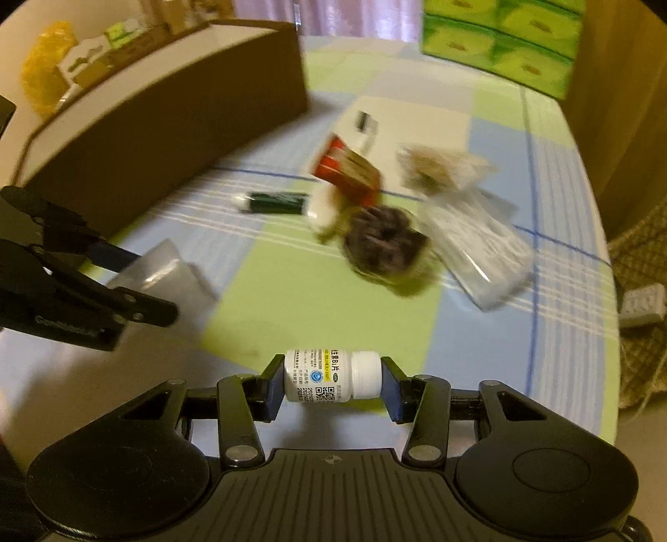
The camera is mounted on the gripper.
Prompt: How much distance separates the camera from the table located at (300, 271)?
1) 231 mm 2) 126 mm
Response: 1)

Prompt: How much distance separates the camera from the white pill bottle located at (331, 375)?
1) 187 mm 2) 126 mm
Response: 2)

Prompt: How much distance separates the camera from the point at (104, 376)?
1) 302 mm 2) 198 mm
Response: 2)

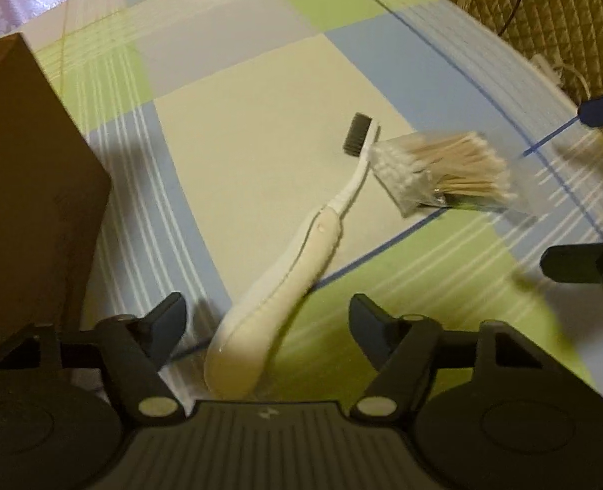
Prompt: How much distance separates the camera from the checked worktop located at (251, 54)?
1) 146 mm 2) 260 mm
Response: 2)

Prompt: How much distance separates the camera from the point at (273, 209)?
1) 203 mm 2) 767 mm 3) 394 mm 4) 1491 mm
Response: 1)

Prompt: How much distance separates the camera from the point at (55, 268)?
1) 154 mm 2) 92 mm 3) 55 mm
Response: 1)

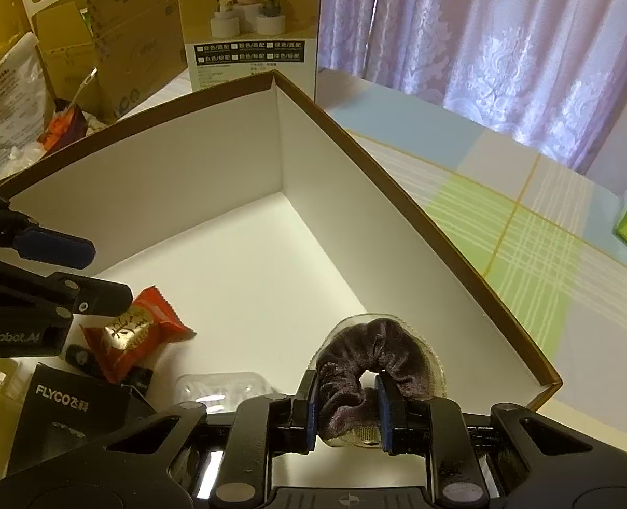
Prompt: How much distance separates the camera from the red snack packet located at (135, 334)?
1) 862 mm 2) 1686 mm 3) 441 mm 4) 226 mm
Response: 4)

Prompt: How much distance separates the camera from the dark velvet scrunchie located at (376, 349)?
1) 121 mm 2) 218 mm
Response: 1)

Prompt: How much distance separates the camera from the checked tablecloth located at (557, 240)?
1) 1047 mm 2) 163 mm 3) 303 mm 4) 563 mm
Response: 3)

